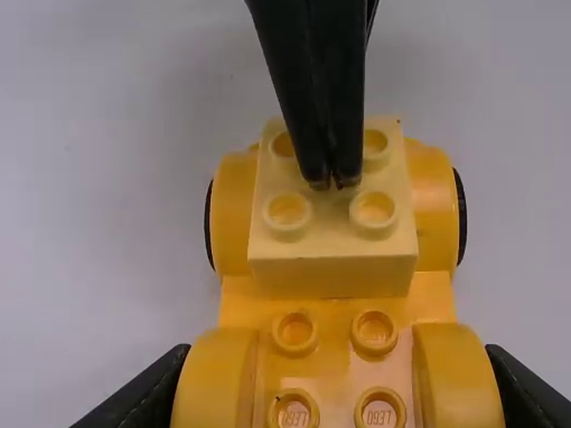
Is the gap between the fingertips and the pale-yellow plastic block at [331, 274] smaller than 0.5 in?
No
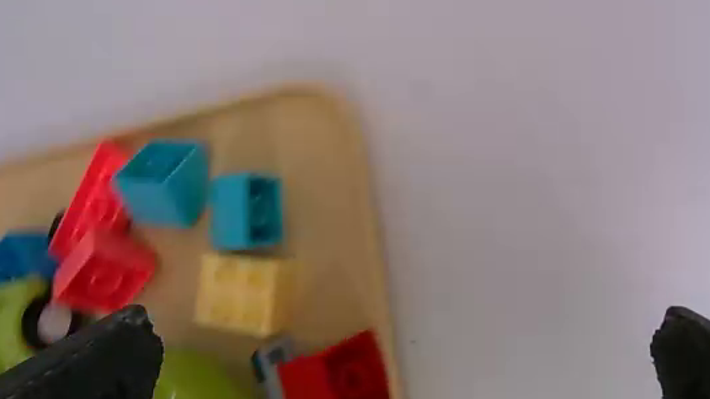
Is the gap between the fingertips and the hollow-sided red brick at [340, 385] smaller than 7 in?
Yes
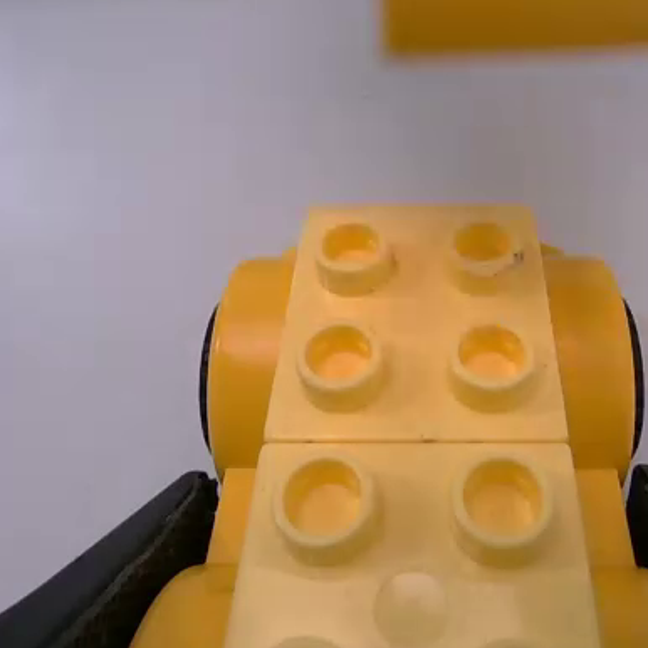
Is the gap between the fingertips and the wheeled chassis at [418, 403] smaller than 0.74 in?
No
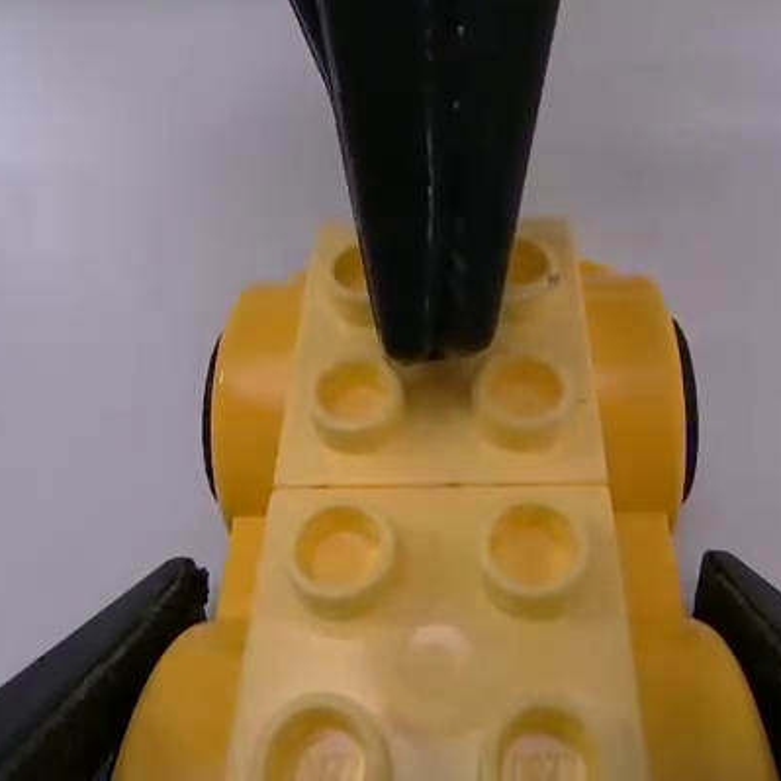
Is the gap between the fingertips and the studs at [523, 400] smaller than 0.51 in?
No
